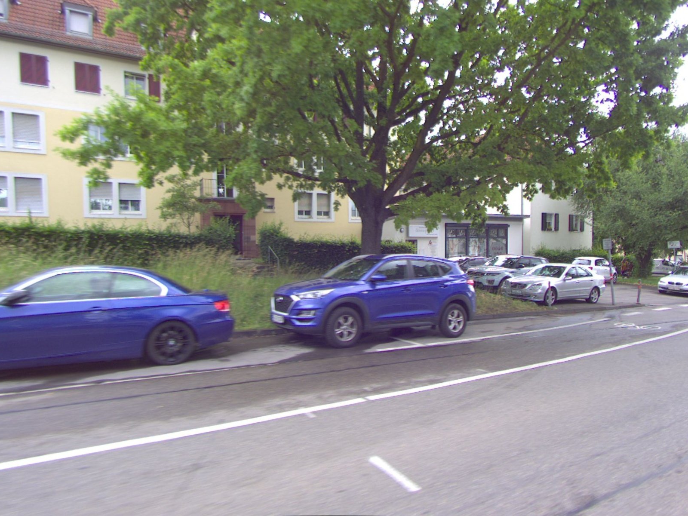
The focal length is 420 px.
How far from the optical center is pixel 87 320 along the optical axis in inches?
210

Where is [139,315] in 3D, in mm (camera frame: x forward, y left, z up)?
(5705, 2787, -756)

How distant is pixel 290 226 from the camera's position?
25.8m

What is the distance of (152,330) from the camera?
229 inches

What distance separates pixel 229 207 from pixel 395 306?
17.2 metres

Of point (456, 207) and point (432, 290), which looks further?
point (456, 207)

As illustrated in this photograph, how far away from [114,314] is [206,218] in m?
17.8

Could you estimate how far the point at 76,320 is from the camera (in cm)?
530

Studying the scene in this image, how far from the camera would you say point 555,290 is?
1506 cm

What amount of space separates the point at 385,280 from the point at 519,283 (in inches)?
350

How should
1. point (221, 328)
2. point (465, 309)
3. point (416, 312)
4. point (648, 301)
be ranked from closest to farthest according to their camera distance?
point (221, 328) → point (416, 312) → point (465, 309) → point (648, 301)

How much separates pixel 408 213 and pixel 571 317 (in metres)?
5.93

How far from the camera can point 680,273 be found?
22288 millimetres

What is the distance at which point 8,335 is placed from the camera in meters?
4.96

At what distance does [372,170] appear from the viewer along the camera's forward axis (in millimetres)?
13204

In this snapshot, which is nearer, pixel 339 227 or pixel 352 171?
pixel 352 171

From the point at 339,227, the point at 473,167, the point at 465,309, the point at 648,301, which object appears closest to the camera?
the point at 465,309

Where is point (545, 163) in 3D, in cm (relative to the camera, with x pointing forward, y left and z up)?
(1457, -686, 310)

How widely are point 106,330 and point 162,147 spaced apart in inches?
210

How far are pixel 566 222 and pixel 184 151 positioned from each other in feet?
110

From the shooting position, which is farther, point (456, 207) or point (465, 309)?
point (456, 207)

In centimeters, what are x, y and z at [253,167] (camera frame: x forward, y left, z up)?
(1025, 221, 210)

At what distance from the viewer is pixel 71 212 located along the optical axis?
2010 centimetres
